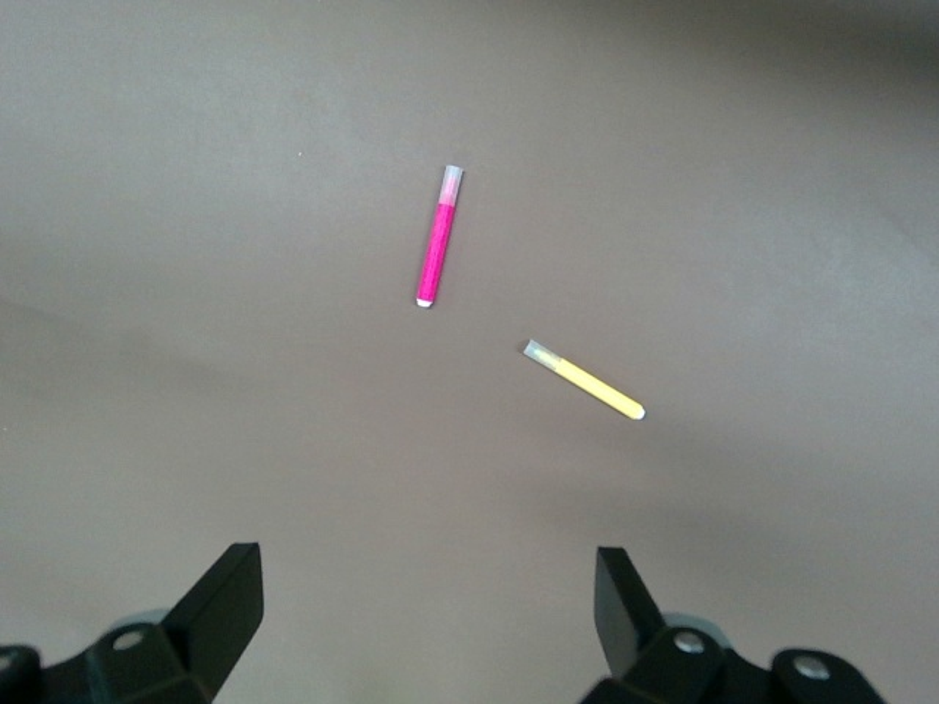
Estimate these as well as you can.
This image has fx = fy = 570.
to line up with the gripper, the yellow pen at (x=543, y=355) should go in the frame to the left.
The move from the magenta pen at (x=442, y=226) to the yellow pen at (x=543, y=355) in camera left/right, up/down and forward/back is 97 millimeters right, 121 millimeters down and 18 millimeters forward.
